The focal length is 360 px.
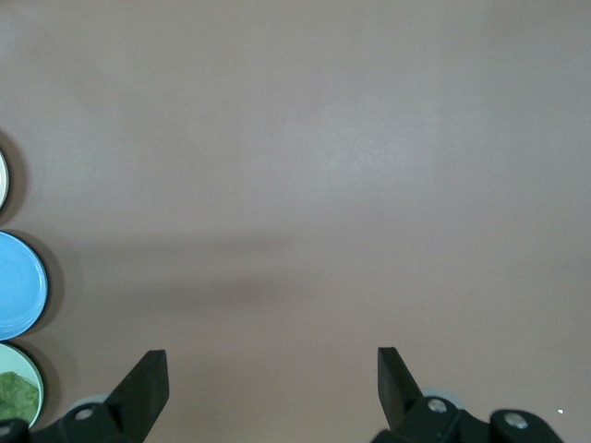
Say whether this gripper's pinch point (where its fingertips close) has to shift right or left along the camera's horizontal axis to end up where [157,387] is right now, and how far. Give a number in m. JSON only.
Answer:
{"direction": "left", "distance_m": 0.044}

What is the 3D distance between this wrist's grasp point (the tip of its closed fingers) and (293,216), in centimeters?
46.4

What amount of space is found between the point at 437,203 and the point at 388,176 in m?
0.097

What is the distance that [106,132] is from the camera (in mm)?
613

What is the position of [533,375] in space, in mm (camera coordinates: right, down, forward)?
(429, 277, 644)

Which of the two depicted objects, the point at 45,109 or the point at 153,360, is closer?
the point at 153,360

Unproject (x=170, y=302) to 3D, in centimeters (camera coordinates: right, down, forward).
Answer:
(-22.9, 14.3, 64.1)

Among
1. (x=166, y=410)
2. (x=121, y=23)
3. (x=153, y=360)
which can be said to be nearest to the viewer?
(x=153, y=360)

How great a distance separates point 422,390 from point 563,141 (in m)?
0.502

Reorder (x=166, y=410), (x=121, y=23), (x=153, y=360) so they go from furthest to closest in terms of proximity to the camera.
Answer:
1. (x=166, y=410)
2. (x=121, y=23)
3. (x=153, y=360)

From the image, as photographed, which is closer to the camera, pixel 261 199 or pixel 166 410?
pixel 261 199

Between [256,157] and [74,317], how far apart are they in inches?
17.40

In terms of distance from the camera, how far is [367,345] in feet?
2.110

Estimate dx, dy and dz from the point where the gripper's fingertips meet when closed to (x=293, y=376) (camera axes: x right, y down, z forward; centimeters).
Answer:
(0.3, 22.0, 48.7)

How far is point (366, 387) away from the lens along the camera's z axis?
651 millimetres

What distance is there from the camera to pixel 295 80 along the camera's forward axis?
60.0cm

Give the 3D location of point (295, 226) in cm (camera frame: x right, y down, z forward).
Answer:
(-0.4, 0.6, 62.4)

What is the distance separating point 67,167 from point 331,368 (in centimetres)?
58.9

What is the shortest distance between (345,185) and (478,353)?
0.390m

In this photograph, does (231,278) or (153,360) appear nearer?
(153,360)

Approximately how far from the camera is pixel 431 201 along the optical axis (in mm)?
616

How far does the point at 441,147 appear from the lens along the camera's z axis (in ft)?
1.991

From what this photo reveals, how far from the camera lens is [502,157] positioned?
0.607 meters

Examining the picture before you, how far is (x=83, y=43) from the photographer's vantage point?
23.58 inches

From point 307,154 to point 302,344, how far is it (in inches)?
13.34

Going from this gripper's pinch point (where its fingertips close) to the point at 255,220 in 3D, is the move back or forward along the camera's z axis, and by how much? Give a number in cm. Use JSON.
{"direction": "forward", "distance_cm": 46.0}

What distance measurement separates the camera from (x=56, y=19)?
23.45 inches
